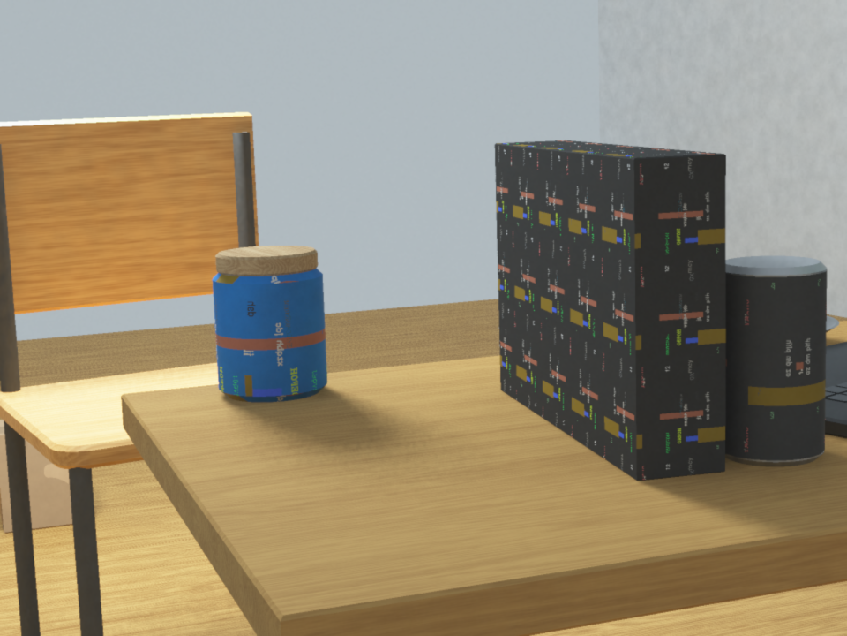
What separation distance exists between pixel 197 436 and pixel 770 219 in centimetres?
473.1

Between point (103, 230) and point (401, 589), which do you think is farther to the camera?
point (103, 230)

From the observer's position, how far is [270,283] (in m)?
1.067

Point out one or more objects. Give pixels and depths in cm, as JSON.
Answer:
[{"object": "jar", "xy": [269, 323], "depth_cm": 107.2}]

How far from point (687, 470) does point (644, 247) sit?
13.8 centimetres

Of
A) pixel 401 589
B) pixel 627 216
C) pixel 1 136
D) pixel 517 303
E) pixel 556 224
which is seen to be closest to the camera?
pixel 401 589

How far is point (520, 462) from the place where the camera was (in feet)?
2.927

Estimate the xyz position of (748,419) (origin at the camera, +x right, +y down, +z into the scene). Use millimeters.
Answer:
(197, 61, 860)

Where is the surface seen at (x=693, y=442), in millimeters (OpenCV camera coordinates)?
(161, 75, 846)

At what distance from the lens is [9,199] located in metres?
2.049

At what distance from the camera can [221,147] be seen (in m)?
2.191

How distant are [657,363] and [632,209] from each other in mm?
92

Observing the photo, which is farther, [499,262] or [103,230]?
[103,230]

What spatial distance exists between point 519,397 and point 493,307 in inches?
180.94

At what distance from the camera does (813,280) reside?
84.5 centimetres

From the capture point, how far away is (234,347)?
3.550 ft

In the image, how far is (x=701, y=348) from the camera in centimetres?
83.8

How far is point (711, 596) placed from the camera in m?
0.721
